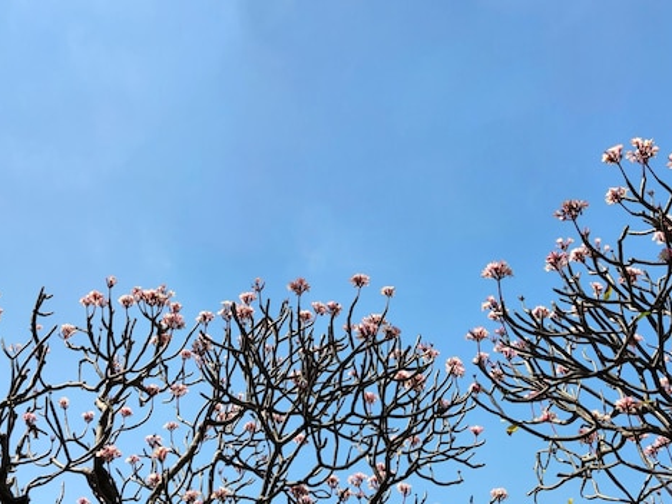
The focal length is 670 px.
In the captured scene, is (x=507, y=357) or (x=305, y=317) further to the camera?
(x=305, y=317)

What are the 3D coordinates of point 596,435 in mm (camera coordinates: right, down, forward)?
(2439, 1724, 6247)

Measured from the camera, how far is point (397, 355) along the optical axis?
7.55 meters

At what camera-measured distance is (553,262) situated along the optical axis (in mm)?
5479

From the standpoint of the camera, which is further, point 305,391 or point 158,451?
point 158,451

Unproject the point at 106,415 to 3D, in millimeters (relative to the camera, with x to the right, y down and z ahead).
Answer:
(-2276, 1629, 6579)

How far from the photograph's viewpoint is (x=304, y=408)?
21.4 feet

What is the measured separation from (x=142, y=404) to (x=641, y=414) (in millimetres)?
5143

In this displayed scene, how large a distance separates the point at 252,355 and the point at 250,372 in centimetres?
18

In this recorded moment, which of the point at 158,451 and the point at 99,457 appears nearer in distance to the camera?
the point at 99,457

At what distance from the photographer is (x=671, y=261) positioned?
192 inches

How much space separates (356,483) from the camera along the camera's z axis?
31.3ft

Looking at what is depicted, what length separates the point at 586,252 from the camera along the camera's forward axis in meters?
5.56

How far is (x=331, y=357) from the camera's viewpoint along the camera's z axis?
7308mm

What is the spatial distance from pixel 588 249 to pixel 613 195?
581mm

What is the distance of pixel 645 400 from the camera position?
16.0 feet

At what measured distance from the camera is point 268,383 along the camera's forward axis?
6.76 meters

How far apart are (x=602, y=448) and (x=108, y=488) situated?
4.77m

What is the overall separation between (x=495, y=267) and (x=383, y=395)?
2383mm

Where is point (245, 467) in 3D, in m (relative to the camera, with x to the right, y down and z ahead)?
(-0.97, 2.32, 7.15)

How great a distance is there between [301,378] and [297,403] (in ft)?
0.84
